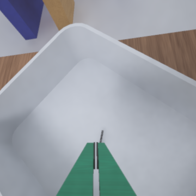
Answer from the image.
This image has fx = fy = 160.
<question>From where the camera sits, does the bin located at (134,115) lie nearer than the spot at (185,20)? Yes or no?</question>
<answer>yes</answer>
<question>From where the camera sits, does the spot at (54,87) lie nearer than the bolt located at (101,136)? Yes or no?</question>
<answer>no</answer>
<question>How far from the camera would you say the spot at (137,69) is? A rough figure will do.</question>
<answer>18 centimeters</answer>
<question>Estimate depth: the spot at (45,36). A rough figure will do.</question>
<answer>129 centimeters</answer>
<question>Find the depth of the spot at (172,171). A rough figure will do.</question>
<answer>18 centimeters</answer>
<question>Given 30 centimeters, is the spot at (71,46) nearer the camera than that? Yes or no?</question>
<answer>yes</answer>
